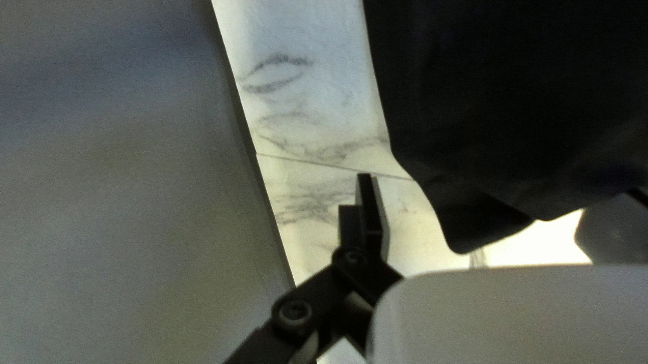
What is the distance between the camera and pixel (328, 233)? Round it. Spell it out.
twenty-eight centimetres
What's the camera depth reading for pixel (518, 254)? Round it. Spell it out.
twenty-one centimetres
the depth at pixel (621, 24)? Round it. Spell it out.
eleven centimetres
